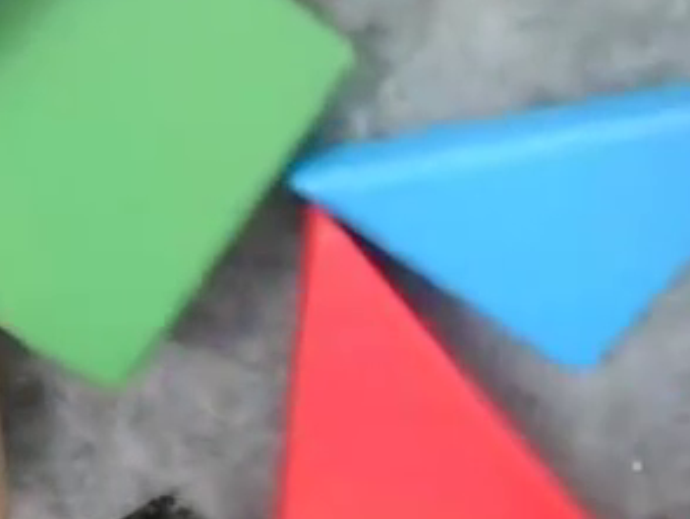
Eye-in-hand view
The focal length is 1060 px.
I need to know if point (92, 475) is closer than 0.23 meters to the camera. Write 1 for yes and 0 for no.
1
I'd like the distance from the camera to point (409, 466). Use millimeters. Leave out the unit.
99
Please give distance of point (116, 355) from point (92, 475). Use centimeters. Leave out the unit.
2.7
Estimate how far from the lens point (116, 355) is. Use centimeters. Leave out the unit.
8.7
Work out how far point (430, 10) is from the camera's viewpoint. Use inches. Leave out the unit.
3.7
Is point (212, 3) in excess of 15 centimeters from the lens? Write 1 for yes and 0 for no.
0
